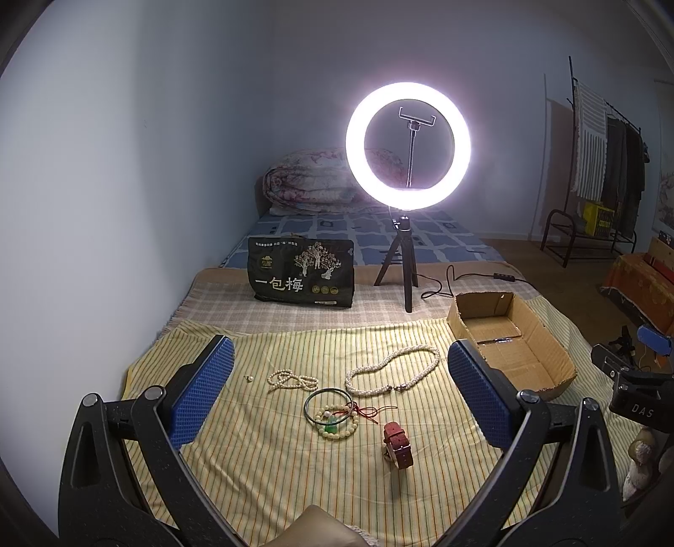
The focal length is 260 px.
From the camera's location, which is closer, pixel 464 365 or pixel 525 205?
pixel 464 365

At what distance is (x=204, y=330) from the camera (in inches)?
18.01

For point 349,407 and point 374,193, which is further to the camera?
point 374,193

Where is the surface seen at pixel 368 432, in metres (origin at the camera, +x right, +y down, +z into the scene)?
(0.041, 0.222, 0.293)

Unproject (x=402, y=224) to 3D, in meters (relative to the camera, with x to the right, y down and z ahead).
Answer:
(0.135, -0.085, 0.528)

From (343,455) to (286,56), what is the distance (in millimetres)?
1865

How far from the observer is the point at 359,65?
1267mm

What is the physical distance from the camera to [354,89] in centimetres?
134.7

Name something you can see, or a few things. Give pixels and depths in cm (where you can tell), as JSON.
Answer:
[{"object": "folded quilt", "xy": [312, 181], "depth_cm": 118.6}, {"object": "tripod", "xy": [406, 255], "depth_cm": 54.0}, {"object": "thin bead strand", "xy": [291, 380]}, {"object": "thick pearl necklace", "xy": [392, 369]}, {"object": "red-strap watch", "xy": [398, 444], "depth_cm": 23.0}, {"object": "green bangle", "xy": [327, 405]}]

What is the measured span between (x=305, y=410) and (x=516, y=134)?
220.4 cm

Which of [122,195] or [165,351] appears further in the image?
[165,351]

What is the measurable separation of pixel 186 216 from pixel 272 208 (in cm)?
66.7

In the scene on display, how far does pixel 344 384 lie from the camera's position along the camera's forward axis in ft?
1.219

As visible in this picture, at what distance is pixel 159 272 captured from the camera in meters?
0.471

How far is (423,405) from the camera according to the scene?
0.325m

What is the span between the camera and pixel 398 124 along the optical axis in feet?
4.853

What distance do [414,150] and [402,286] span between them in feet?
4.295

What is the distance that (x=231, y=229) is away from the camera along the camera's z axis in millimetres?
909
